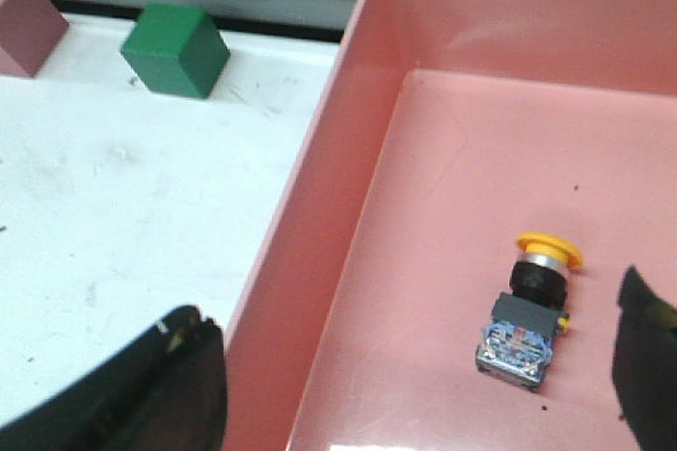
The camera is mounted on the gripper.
Along the gripper's forward direction, how far do the fingertips have left to the pink bin near 619,112? Give it in inches.
The along-axis distance from the fingertips to the pink bin near 619,112 works out to 12.2 inches.
Should you shift left or right to be lined up with the pink bin near 619,112?
In the photo, the pink bin near 619,112 is found to the right of the gripper.
